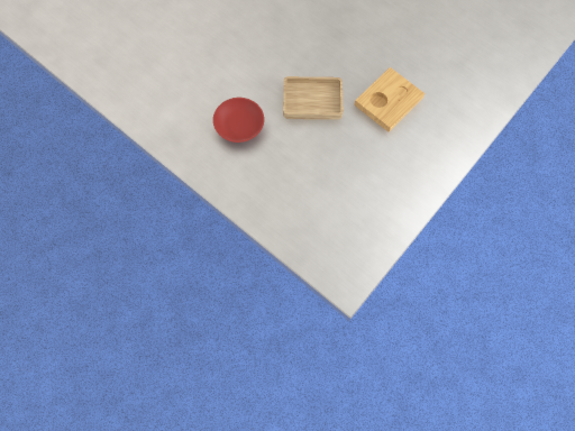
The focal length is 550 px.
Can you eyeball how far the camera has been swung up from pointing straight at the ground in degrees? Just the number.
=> 21
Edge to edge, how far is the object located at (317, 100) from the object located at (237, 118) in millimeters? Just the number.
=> 39
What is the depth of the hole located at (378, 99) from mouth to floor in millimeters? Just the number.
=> 13
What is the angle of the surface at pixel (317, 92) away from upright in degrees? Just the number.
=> 90
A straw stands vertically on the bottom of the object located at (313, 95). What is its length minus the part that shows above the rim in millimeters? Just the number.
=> 13
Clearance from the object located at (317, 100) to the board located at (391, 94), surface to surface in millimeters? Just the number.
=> 23
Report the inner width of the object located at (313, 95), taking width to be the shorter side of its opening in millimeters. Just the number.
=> 75
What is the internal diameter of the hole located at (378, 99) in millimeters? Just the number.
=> 35
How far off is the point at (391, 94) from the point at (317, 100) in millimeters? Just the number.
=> 144
